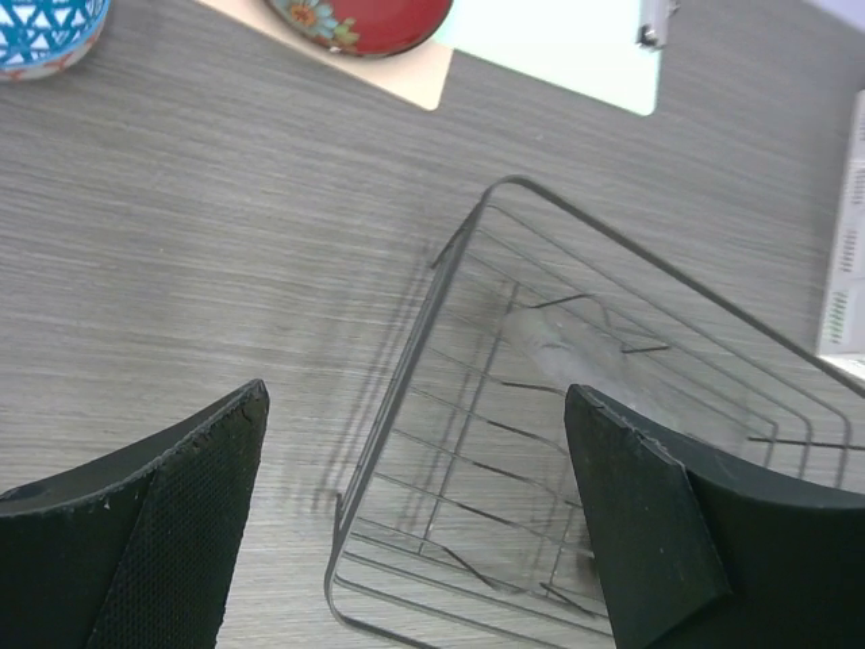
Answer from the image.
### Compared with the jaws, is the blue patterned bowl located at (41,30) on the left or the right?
The blue patterned bowl located at (41,30) lies to the gripper's left.

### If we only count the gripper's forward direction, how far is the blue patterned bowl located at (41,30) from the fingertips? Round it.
Measured along the approach axis, the fingertips are short of the blue patterned bowl located at (41,30) by 9 in.

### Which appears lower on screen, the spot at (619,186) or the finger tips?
The finger tips are lower in the photo.

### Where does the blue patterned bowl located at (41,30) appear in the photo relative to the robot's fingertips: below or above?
The blue patterned bowl located at (41,30) appears above the robot's fingertips in the photo.

